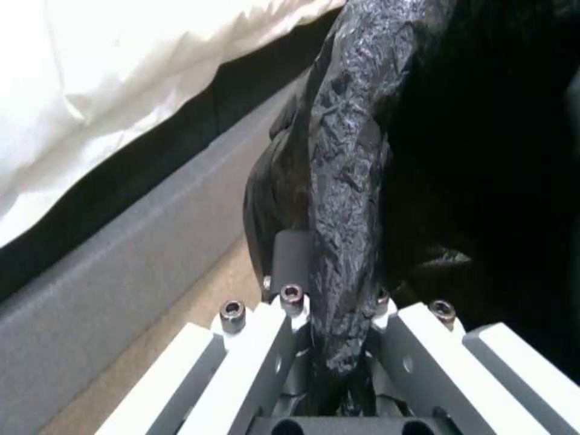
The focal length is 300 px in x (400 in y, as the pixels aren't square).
<question>Is the surface at (281, 46) further back in the scene than the surface at (287, 287)? (yes/no)</question>
<answer>Yes.</answer>
<question>Not the pixel distance, the real one: how far is the surface at (262, 115) from the surface at (220, 112)? No need to be exact.</question>
<answer>Roughly 14cm.</answer>
<question>How much farther than the surface at (220, 112) is the surface at (248, 159) from the camera? No need to be exact.</question>
<answer>Roughly 8cm.</answer>
<question>Let me know the depth of the surface at (42, 136). No need to be exact.</question>
<answer>Roughly 26cm.</answer>
